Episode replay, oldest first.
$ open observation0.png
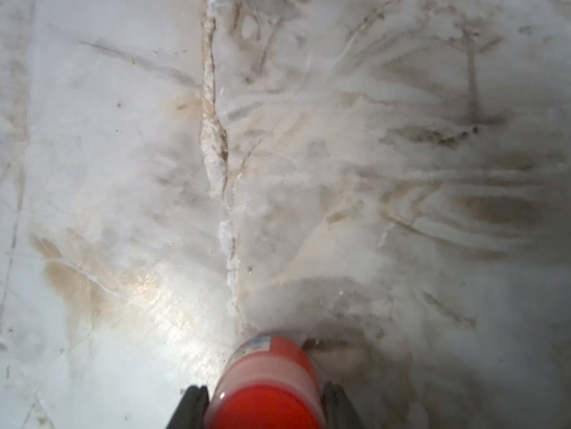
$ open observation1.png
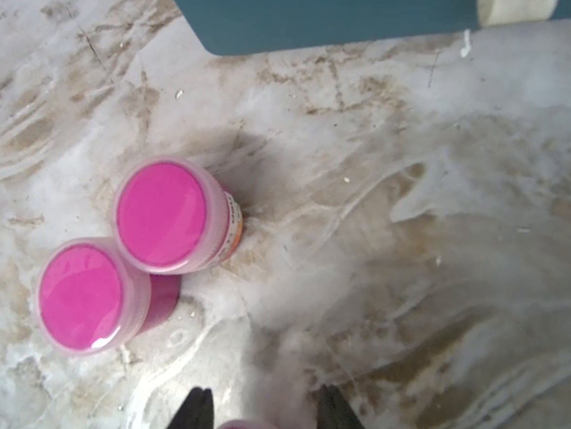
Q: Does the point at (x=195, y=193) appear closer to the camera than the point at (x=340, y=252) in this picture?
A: Yes
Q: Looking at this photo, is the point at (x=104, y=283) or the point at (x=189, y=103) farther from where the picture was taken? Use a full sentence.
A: When the point at (x=104, y=283) and the point at (x=189, y=103) are compared by camera distance, the farther is the point at (x=189, y=103).
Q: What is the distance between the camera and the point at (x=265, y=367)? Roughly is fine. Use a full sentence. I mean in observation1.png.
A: From the lens, the point at (x=265, y=367) is about 12 cm away.
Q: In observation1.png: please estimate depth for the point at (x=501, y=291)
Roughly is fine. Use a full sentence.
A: The picture puts the point at (x=501, y=291) at a depth of 11 cm.
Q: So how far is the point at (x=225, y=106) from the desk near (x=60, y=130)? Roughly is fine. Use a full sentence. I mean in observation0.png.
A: The actual distance between the point at (x=225, y=106) and the desk near (x=60, y=130) is close to 7 cm.
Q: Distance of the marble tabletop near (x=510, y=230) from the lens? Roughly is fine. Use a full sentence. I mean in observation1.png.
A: Looking through the camera, the marble tabletop near (x=510, y=230) is about 11 cm away.
